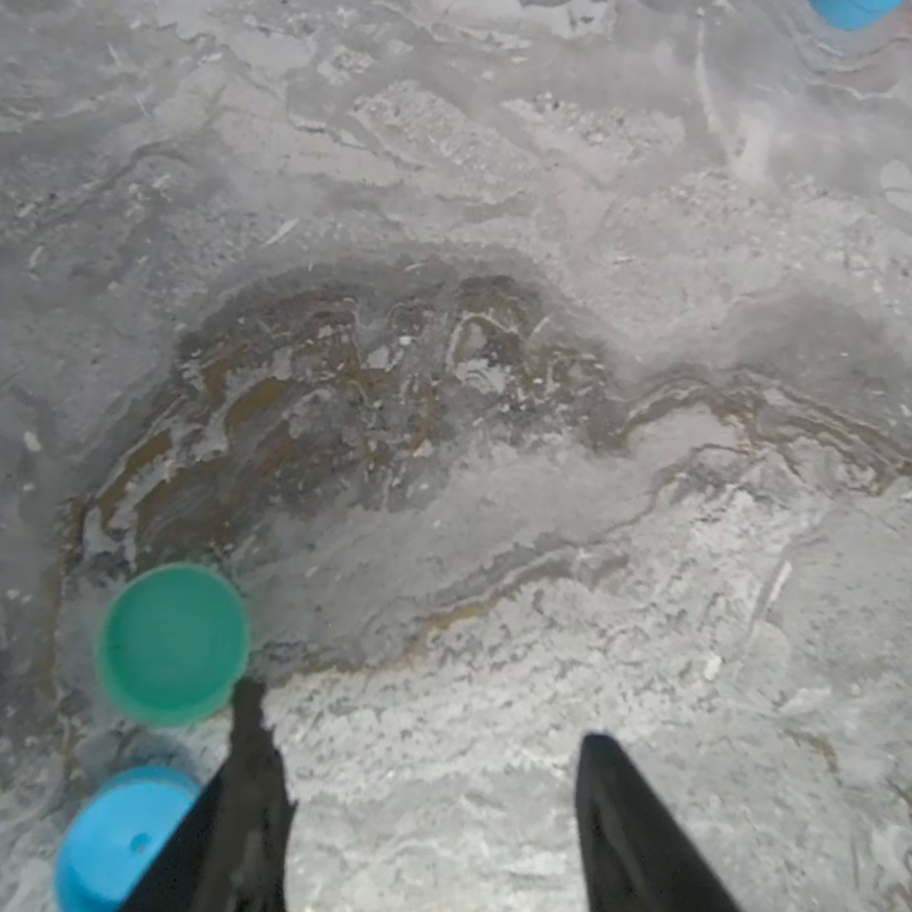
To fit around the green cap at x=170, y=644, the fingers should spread 26 millimeters.
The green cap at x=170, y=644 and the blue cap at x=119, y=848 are 32 millimeters apart.
